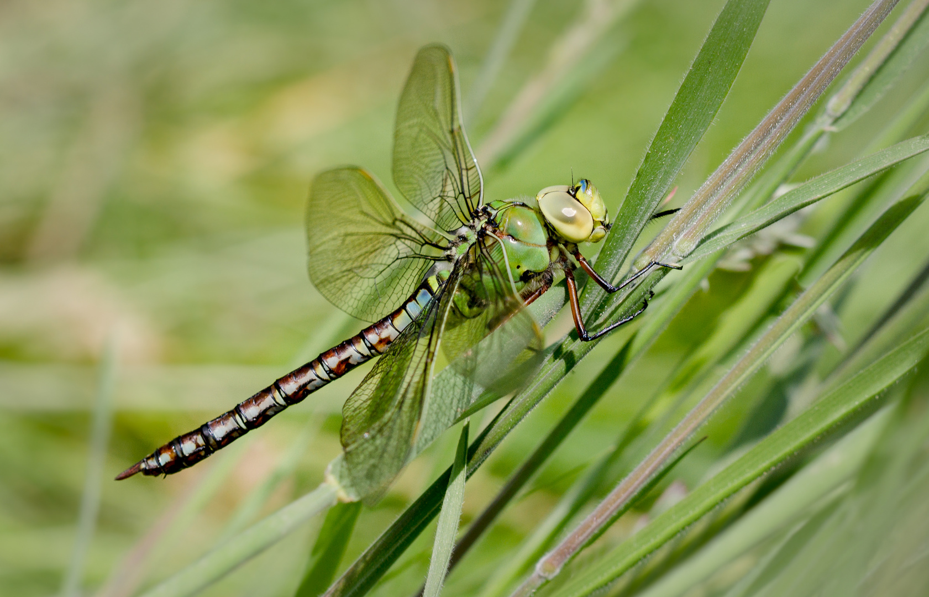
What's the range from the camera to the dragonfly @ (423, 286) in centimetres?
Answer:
It's roughly 9.2cm from the lens.
